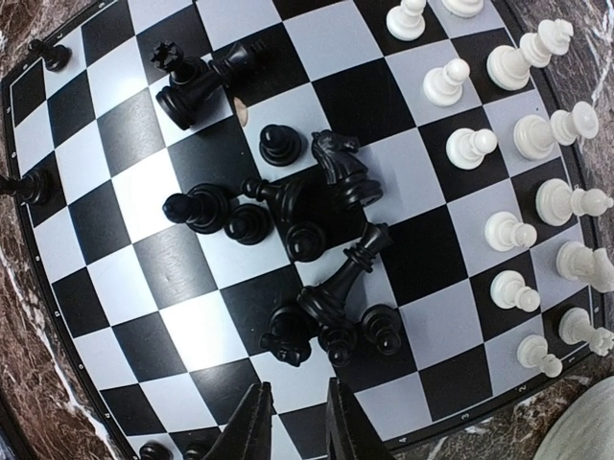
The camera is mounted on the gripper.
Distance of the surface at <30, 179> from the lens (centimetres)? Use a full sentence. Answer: The surface at <30, 179> appears at a camera distance of 12.5 cm.
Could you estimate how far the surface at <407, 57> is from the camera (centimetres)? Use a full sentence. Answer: Along the camera's viewing axis, the surface at <407, 57> is 11.5 cm out.
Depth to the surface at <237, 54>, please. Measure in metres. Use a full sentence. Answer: Looking through the camera, the surface at <237, 54> is about 0.110 m away.
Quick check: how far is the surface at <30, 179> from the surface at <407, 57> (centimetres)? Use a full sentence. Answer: A straight line from the surface at <30, 179> to the surface at <407, 57> would be 18.3 cm long.
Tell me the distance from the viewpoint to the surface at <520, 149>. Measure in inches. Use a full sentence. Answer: Along the camera's viewing axis, the surface at <520, 149> is 4.3 in out.
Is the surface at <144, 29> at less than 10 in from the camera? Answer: Yes
